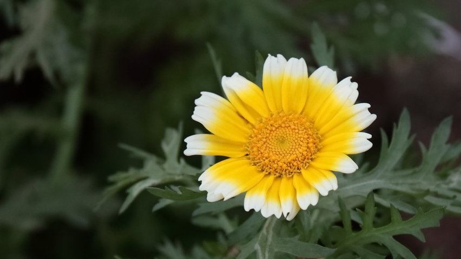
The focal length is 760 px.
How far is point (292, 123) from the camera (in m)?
0.200
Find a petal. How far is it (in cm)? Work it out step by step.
Position in the image: (213, 146)
Endpoints: (184, 141), (247, 151)
Apparent size = √((247 − 184)² + (151 − 141)²) = 64 px
True size ≈ 1.7 cm
Distance = focal length × true size ÷ apparent size = 760 × 1.7 ÷ 64 = 20.2 cm
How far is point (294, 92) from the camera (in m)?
0.200
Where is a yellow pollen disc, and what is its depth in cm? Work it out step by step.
Position in the image: (283, 143)
Endpoints: (249, 155), (317, 132)
Apparent size = √((317 − 249)² + (155 − 132)²) = 72 px
True size ≈ 1.9 cm
Distance = focal length × true size ÷ apparent size = 760 × 1.9 ÷ 72 = 20.1 cm
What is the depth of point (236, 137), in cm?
20.3
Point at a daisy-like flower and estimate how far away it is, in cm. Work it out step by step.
Position in the image: (281, 136)
Endpoints: (186, 154), (369, 105)
Apparent size = √((369 − 186)² + (154 − 105)²) = 189 px
True size ≈ 5.0 cm
Distance = focal length × true size ÷ apparent size = 760 × 5.0 ÷ 189 = 20.1 cm
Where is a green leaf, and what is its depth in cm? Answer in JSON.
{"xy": [428, 174], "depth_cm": 22.0}
